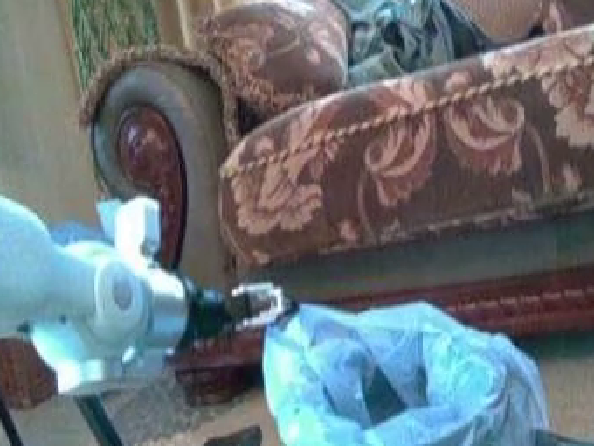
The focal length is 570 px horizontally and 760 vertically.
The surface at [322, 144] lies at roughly 1.07 m from the camera.
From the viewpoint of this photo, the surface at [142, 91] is 1.27 m away.
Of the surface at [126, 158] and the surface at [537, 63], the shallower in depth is the surface at [537, 63].
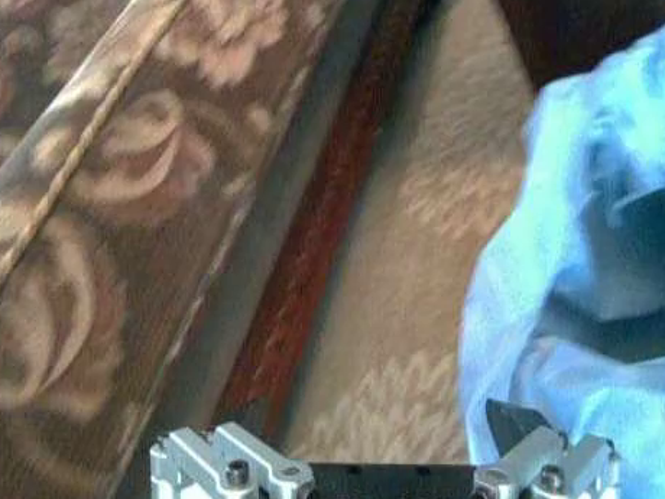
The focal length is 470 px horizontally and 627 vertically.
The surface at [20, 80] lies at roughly 1.02 m from the camera.
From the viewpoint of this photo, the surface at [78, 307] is 0.45 m away.
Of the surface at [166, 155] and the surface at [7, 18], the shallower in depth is the surface at [166, 155].
